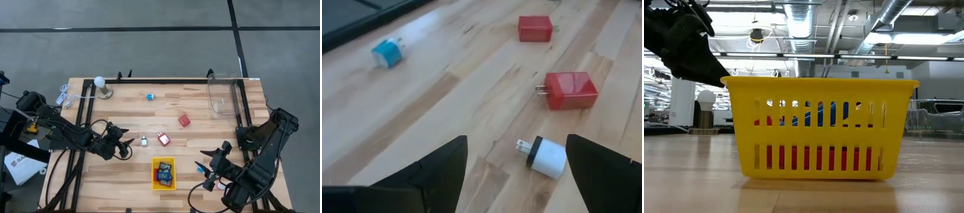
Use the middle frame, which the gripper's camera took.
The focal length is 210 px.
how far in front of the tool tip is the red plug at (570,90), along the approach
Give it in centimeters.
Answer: I'd say 15.4 centimeters.
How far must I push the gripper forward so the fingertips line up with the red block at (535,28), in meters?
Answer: Close to 0.284 meters.
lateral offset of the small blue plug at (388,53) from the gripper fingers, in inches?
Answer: About 7.0 inches left.
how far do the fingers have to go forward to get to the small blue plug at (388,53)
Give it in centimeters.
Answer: 21.6 centimeters forward.
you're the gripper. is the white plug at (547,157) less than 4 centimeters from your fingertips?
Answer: no
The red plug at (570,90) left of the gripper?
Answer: no
